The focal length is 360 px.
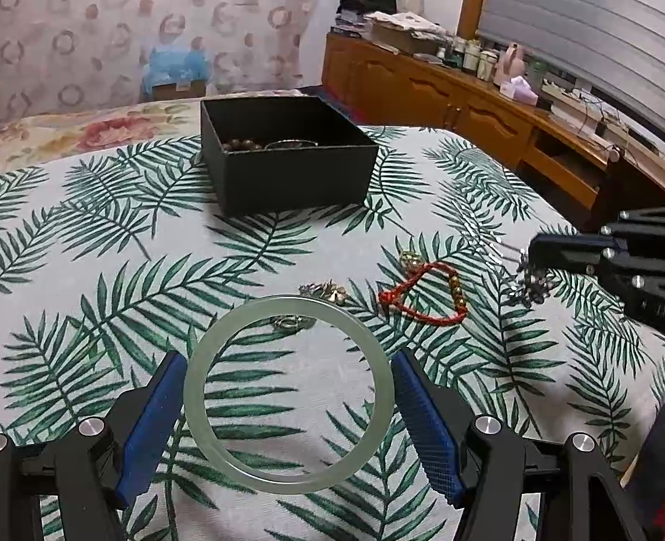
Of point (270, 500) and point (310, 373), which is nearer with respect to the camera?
point (270, 500)

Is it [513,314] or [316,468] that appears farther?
[513,314]

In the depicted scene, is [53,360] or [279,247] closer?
[53,360]

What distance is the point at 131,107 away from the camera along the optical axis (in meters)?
1.11

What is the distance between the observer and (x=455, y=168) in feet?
1.37

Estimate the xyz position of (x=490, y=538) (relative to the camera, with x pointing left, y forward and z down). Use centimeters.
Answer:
(-3.0, 4.6, 4.7)

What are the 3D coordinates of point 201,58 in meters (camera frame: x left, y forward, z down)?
(0.719, 1.680, -1.215)

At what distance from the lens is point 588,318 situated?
26.5 cm

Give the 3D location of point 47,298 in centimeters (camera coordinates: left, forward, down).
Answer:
(18.2, 17.7, 1.9)

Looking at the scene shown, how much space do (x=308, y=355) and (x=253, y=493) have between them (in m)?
0.08

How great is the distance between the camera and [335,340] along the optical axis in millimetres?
205

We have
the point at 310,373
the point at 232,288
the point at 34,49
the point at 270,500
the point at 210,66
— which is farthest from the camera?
the point at 210,66

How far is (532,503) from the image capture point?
0.467 ft

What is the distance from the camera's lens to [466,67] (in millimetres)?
1586

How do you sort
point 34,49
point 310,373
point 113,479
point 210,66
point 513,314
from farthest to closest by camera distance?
point 210,66 → point 34,49 → point 513,314 → point 310,373 → point 113,479

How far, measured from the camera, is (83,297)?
186 mm

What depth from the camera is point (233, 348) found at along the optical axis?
0.19 meters

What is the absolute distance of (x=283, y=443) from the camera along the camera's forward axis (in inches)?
6.08

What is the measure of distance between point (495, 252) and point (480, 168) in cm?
18.8

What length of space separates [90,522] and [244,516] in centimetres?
10.3

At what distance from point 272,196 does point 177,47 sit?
77.90 inches

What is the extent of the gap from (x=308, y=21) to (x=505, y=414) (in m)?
2.37

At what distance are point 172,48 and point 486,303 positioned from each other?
210.6 centimetres
